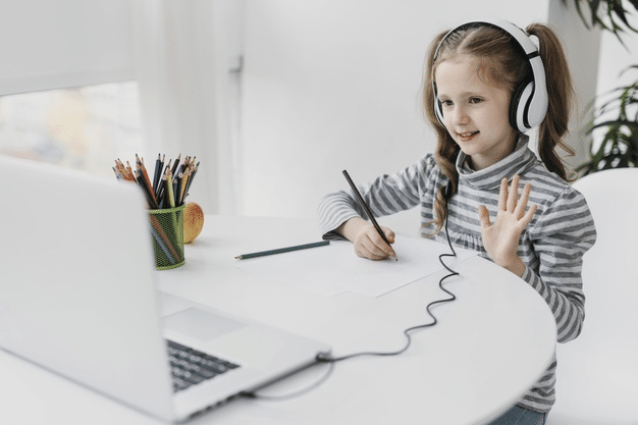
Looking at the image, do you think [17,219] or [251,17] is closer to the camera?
[17,219]

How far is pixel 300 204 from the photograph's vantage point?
2797 millimetres

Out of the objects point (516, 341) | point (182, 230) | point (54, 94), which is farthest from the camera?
point (54, 94)

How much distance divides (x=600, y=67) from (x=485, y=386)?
3.13m

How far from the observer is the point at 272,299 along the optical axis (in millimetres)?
1064

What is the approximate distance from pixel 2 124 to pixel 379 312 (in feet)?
5.07

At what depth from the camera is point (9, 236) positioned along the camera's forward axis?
2.62ft

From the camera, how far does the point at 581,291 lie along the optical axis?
129 cm

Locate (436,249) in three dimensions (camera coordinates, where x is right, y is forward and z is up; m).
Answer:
(0.20, 1.31, -0.06)

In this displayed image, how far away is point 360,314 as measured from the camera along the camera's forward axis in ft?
3.31

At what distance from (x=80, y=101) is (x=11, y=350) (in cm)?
164

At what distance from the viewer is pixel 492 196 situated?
4.80 ft

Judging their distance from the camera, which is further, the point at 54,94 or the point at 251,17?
the point at 251,17

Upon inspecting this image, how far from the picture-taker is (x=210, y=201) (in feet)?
7.93

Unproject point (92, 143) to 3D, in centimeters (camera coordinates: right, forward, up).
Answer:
(-74, 250, 23)

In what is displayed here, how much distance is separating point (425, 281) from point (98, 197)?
1.93ft

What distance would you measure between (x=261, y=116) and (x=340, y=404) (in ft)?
6.89

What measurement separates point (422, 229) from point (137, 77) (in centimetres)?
104

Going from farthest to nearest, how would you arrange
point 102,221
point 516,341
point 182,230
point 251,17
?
point 251,17, point 182,230, point 516,341, point 102,221

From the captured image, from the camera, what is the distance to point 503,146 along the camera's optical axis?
57.9 inches

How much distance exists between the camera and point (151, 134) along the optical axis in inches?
88.1

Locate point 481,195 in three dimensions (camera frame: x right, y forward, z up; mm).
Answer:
(313, 1479, 33)

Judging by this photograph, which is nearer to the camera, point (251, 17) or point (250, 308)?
point (250, 308)
